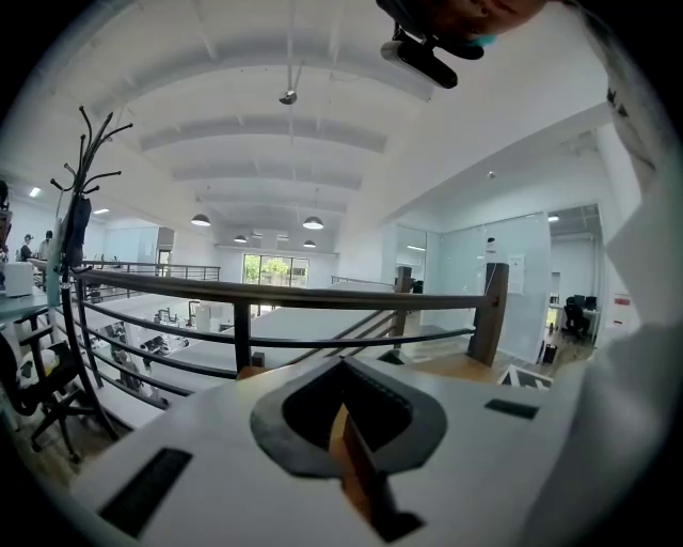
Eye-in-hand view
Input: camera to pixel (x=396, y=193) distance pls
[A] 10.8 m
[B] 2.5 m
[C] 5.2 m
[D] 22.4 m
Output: [B]
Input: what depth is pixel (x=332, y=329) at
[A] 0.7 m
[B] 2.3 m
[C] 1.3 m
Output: [B]
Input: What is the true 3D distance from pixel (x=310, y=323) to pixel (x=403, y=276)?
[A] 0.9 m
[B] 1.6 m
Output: [B]
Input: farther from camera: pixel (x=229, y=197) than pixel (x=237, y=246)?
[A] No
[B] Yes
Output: [A]
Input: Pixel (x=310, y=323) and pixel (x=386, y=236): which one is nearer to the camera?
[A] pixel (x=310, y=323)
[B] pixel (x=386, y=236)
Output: [A]
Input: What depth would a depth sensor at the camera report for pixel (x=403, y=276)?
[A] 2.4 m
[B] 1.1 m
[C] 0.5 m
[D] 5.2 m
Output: [A]
